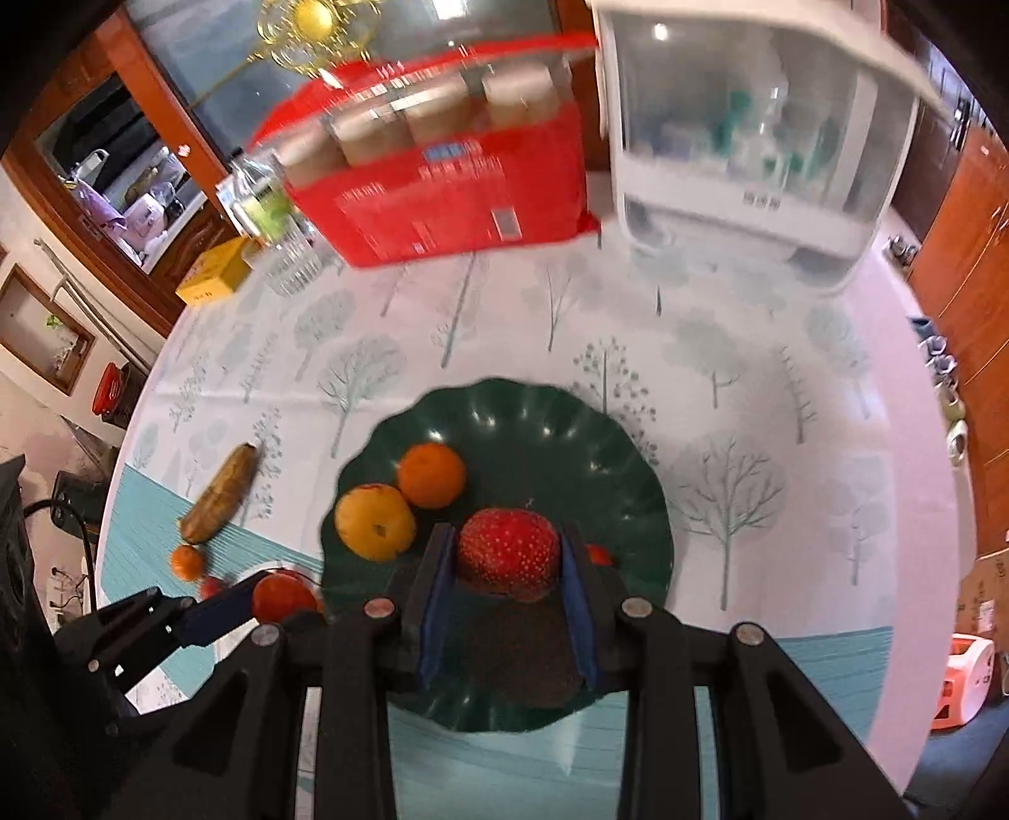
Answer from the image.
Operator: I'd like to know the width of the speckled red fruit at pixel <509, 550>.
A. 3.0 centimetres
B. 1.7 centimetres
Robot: A
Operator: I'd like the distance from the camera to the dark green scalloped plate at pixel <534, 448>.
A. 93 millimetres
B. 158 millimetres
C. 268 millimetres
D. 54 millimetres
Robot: C
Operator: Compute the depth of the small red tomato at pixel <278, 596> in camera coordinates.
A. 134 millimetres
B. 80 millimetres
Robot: A
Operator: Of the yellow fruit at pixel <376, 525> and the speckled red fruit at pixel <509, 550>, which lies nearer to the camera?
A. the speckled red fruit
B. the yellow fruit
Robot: A
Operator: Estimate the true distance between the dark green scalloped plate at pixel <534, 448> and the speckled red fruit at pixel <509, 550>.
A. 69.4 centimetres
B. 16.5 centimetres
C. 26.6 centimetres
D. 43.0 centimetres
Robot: B
